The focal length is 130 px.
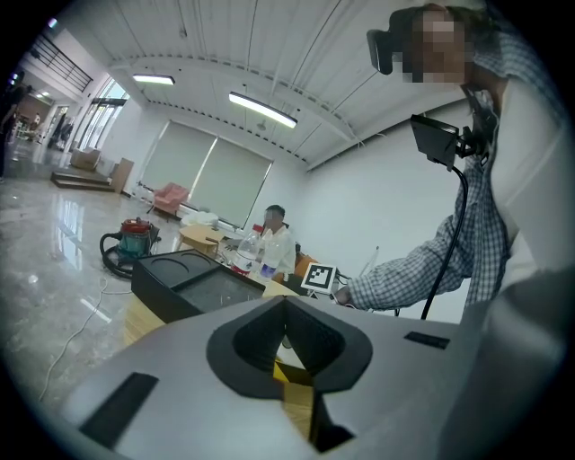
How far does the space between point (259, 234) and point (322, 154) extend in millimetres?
3329

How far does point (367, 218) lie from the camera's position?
4.678 feet

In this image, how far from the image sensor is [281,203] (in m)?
3.827

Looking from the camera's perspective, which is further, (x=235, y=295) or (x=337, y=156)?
(x=337, y=156)

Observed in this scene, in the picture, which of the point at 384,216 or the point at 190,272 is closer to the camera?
the point at 190,272

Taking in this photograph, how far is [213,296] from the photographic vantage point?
0.809ft

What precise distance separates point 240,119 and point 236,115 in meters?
0.160

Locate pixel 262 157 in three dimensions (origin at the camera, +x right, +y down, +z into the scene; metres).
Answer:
(-0.647, -2.041, 3.570)

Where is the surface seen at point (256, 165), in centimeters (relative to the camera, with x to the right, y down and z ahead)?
(-81.8, -179.6, 357.8)

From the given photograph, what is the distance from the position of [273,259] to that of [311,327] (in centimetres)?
40.9

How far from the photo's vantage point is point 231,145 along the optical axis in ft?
10.840

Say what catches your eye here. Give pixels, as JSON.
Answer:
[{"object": "person", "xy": [274, 237]}]

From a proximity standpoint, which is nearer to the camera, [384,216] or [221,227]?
[384,216]

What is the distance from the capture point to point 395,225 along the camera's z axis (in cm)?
107.6

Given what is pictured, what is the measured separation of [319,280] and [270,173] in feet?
12.485

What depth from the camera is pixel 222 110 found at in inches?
97.84

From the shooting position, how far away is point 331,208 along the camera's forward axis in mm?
2184

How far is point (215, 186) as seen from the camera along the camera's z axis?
338.4cm
